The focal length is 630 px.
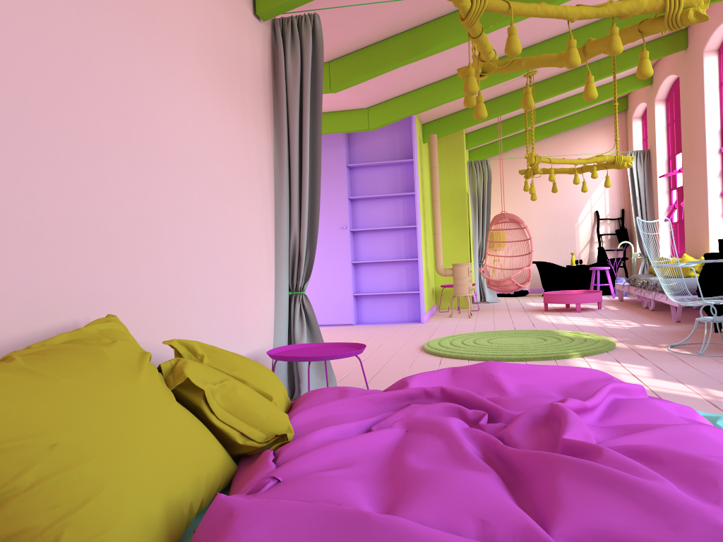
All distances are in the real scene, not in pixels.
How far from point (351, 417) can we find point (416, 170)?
6.92 meters

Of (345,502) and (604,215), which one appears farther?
(604,215)

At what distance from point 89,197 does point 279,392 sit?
1100 millimetres

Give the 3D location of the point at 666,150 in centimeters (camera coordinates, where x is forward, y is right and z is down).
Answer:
(1117, 543, -228)

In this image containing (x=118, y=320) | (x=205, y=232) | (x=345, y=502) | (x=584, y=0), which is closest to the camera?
(x=345, y=502)

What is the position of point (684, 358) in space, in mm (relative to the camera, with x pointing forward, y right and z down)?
(5256, 2712, 677)

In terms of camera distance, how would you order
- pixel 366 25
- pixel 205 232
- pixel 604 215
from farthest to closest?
pixel 604 215, pixel 366 25, pixel 205 232

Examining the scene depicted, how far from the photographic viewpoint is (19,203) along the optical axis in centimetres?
203

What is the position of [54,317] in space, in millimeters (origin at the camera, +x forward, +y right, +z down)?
(2170, -1066, 138)

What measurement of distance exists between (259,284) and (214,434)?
6.57 ft

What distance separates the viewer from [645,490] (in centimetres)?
143

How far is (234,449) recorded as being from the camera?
2.20 meters

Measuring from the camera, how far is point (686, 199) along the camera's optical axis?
9599 mm

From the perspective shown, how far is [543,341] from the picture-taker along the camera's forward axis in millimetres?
6340

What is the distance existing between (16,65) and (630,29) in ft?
12.0

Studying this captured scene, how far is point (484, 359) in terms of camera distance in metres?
5.64

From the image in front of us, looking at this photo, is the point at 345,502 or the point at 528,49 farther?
the point at 528,49

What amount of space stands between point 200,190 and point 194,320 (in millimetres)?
693

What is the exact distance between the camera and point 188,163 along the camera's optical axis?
10.5 feet

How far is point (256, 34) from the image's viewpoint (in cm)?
427

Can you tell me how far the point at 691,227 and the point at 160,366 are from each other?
932 cm

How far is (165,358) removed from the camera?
2898 mm

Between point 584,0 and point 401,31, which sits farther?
point 584,0
